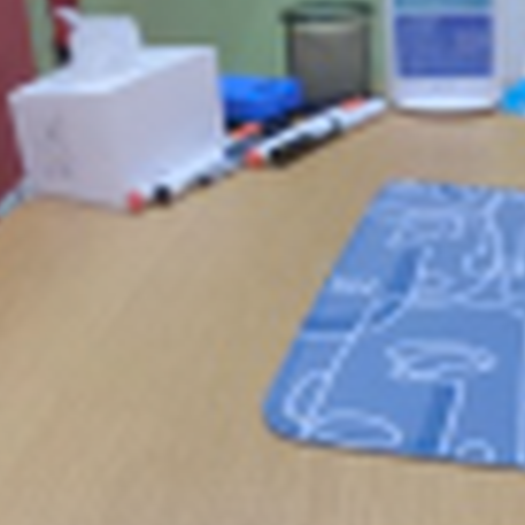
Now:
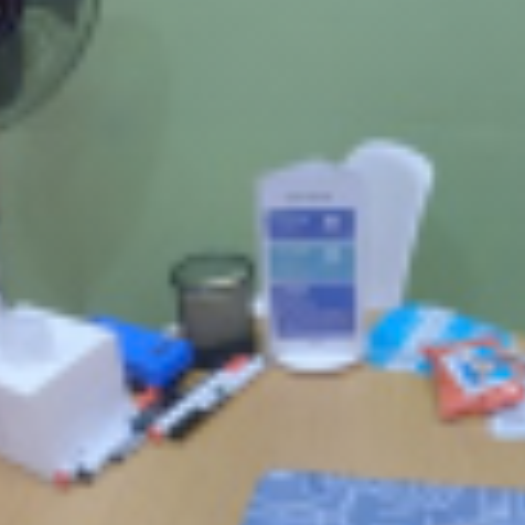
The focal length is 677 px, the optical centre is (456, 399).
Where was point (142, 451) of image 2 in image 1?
[237, 175]
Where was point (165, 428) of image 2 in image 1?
[267, 152]
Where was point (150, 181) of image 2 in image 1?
[248, 19]
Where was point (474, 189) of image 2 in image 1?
out of view
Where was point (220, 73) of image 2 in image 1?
out of view
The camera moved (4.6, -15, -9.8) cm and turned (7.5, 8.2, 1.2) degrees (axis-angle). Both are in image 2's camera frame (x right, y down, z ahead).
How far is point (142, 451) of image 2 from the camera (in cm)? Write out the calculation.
Same point in image 1: (237, 175)
Lens distortion: too large to triangulate
Depth by eye ≈ 56.3 cm
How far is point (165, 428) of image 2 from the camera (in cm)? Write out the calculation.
Same point in image 1: (267, 152)
Lens distortion: too large to triangulate
Depth by eye ≈ 57.2 cm
